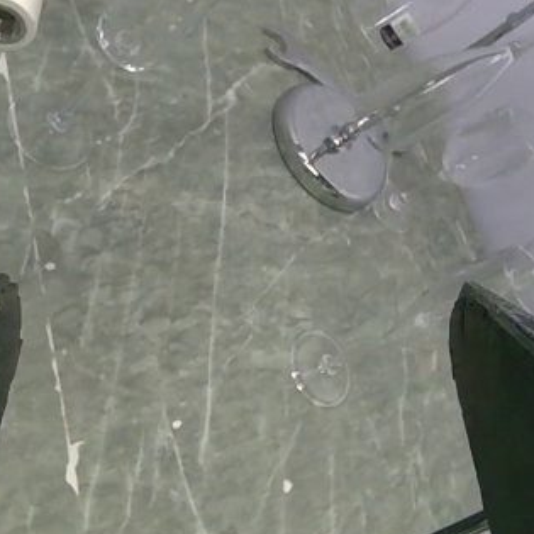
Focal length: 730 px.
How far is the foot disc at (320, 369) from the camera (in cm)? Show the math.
Real span ≈ 6.4 cm
Edges: (320, 333), (320, 406)
Span in the image = 406 - 333 = 73 px
Depth = focal length × real span / span in the image = 730 × 6.4 / 73 = 64.0 cm
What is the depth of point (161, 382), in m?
0.527
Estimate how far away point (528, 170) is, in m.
0.927
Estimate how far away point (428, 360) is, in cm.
74.2
